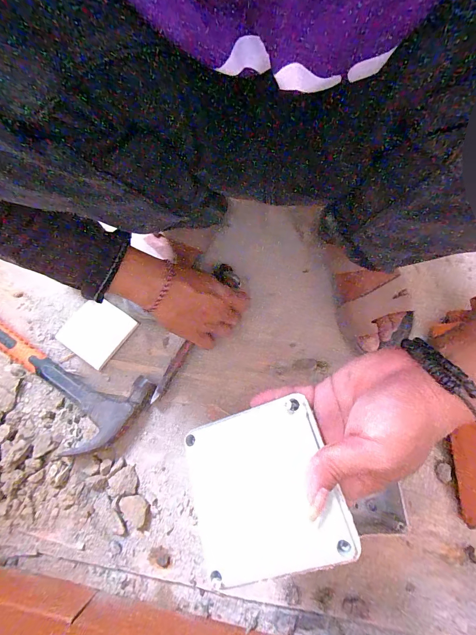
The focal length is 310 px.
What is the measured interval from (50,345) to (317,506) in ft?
1.364

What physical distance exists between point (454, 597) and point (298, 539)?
274 mm

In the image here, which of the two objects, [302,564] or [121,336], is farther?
[121,336]

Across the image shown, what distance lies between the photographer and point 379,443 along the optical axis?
0.185 metres

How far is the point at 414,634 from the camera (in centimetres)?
32.0

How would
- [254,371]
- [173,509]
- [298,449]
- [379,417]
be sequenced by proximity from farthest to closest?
[254,371], [173,509], [298,449], [379,417]

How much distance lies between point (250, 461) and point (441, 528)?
287 mm

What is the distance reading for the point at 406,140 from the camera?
0.254 meters

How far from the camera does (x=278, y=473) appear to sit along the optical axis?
0.221m

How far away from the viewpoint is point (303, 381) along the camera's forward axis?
0.419m

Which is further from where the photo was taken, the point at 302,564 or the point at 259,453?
the point at 259,453

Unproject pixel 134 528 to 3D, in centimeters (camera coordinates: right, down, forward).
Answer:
(-12.0, 24.3, 35.8)

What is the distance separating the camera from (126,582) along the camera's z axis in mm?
351

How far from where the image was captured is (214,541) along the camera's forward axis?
21.8 centimetres

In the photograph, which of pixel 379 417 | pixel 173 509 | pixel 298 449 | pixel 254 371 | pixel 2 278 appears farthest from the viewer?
pixel 2 278

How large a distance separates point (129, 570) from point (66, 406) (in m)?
0.206

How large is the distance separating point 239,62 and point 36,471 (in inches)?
18.13

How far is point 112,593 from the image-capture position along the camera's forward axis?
347 millimetres

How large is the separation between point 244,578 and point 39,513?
0.294 meters

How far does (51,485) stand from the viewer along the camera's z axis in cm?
36.9

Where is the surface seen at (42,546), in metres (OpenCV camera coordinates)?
(-0.225, 0.264, 0.357)

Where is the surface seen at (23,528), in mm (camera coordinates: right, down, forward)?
(-249, 245, 359)

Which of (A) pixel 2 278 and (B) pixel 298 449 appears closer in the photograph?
(B) pixel 298 449
